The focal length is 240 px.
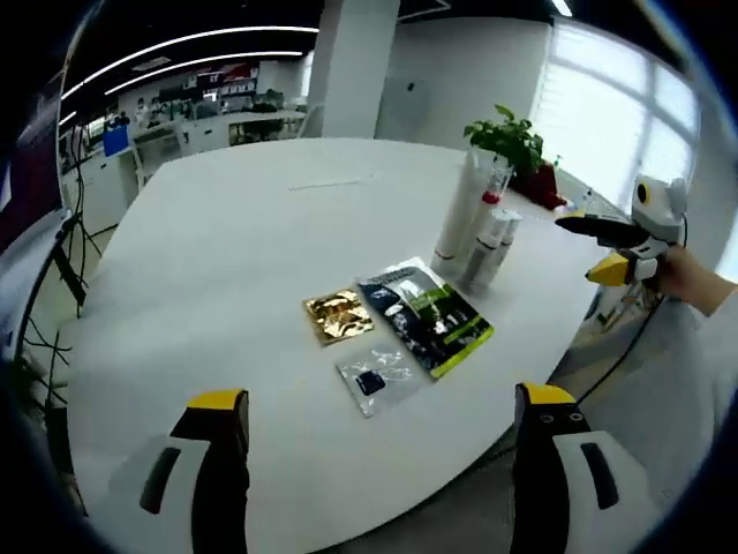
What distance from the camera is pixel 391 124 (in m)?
3.08

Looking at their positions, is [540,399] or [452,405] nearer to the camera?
[540,399]

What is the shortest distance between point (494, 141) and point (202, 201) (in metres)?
1.04

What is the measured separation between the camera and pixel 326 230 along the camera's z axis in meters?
0.40

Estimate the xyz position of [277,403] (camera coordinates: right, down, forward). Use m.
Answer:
(-0.086, 0.112, 0.184)

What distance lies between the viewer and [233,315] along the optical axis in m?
0.24

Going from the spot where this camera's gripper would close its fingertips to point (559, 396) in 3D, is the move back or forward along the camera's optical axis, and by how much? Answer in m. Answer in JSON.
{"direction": "back", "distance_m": 0.048}

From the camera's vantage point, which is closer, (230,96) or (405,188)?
(405,188)

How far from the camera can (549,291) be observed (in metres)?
0.38

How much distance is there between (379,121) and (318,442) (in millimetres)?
3944

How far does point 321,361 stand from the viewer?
8.87 inches

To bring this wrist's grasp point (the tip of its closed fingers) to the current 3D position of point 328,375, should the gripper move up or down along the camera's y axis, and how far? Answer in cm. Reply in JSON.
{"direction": "down", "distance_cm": 4.3}

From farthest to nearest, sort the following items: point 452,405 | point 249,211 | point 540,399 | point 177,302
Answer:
point 249,211, point 177,302, point 452,405, point 540,399

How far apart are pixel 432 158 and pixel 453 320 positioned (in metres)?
0.96

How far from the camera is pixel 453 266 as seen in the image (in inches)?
13.42

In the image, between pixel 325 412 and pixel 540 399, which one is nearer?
pixel 540 399

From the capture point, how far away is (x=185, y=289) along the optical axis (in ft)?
0.83

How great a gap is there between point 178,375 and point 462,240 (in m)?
0.38

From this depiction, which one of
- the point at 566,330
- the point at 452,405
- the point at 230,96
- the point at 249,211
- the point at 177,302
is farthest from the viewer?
the point at 230,96

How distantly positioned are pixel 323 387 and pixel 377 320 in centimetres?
10.1

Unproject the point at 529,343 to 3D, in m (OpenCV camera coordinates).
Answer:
(0.215, 0.092, 0.279)

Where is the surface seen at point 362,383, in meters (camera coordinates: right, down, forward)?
(-0.011, 0.101, 0.215)

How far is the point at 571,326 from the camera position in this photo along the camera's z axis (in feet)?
1.04

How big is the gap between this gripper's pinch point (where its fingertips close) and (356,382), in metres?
0.10

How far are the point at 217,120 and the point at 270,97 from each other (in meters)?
1.91

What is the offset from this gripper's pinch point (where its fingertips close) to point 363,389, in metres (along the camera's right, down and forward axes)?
(-0.007, 0.054, 0.087)

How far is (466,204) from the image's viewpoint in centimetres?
28.1
